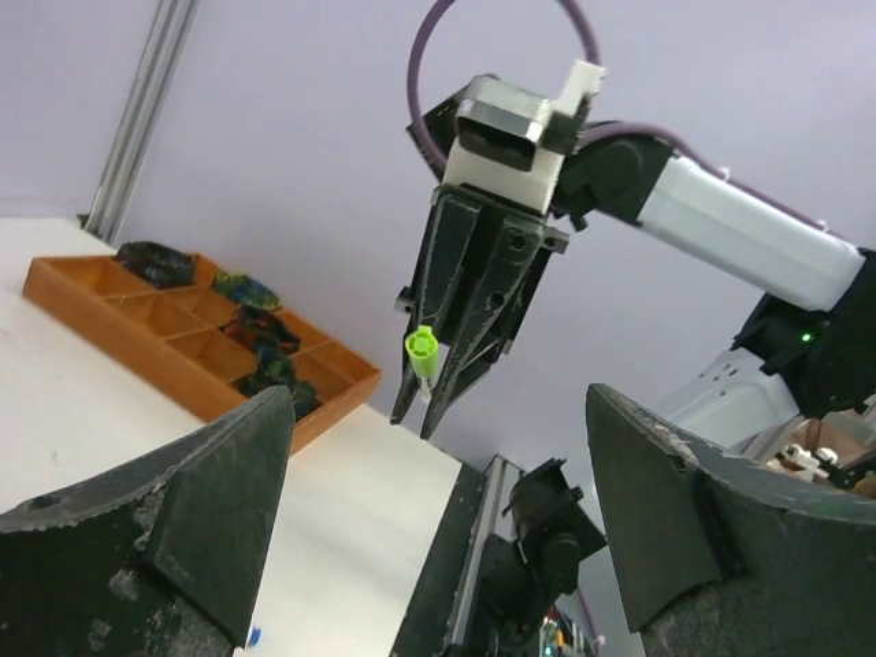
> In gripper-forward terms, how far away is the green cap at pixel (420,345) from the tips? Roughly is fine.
~0.05 m
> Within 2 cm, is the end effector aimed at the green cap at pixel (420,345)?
no
